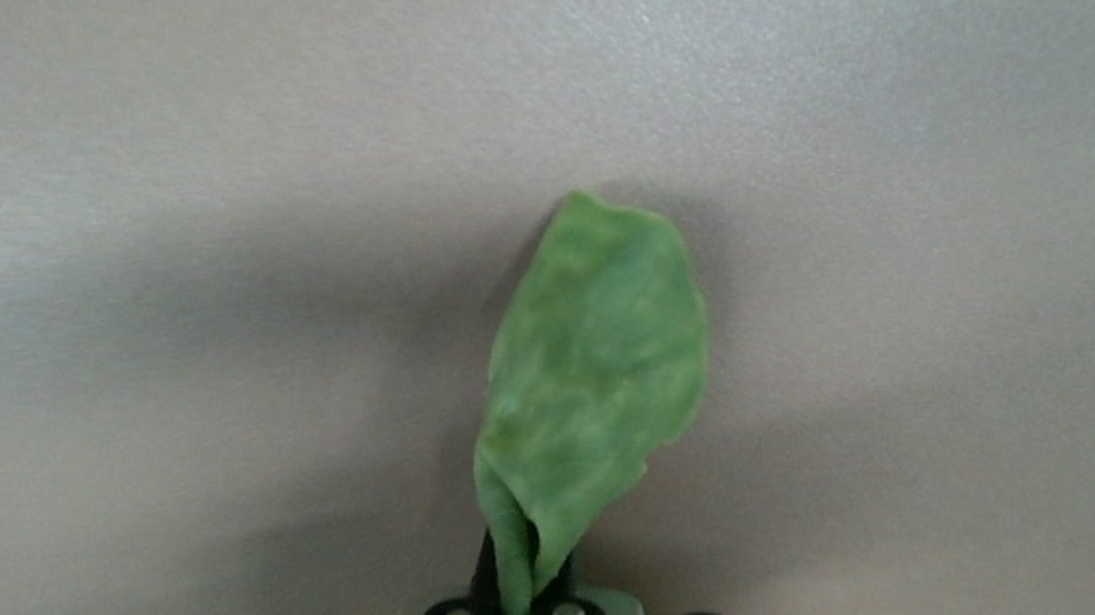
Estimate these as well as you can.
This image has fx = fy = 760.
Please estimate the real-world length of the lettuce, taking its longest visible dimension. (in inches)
2.9 in or so.
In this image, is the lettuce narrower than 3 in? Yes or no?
yes
